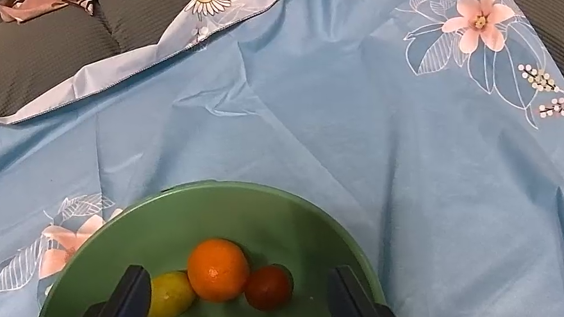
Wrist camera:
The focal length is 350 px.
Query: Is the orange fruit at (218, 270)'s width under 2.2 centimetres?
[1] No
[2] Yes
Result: [1]
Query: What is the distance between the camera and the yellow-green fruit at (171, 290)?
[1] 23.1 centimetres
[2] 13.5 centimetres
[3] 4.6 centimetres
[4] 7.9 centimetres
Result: [1]
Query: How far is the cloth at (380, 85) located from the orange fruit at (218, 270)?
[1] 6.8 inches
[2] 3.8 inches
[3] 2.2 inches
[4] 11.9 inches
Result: [4]
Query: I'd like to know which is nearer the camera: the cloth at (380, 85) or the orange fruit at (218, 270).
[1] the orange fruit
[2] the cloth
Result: [1]
